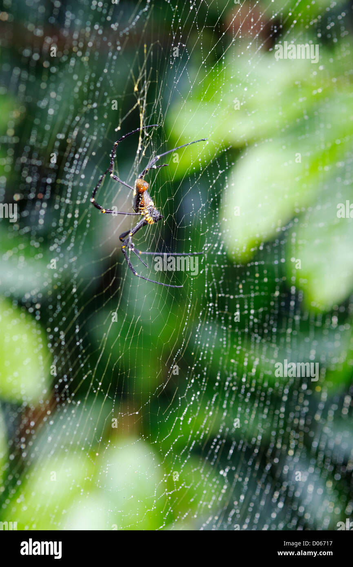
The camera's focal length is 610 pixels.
(1) Give the depth of the orb spider at 138,206 relative to the camera.
Solution: 14.3 in
(2) Please tell me whether the surface at 331,239 or the surface at 69,104 is farther from the camera.
Solution: the surface at 69,104
(3) Say how far the surface at 69,104 is from the orb spider at 138,206.
Solution: 4.1 in
(4) Please report the distance between the lens and the surface at 162,9.
Solution: 14.7 in
(5) What depth does the camera see the surface at 63,146 at?
Solution: 16.9 in
(6) need distance the surface at 162,9 to the surface at 63,146
Solution: 4.5 in
